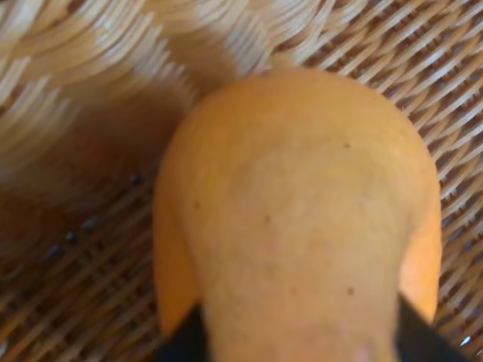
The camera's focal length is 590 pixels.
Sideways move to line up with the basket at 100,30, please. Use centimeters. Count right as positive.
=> -3.3
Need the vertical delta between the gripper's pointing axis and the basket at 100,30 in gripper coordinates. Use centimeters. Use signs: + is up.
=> +5.8
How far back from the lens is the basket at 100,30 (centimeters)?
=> 9.8
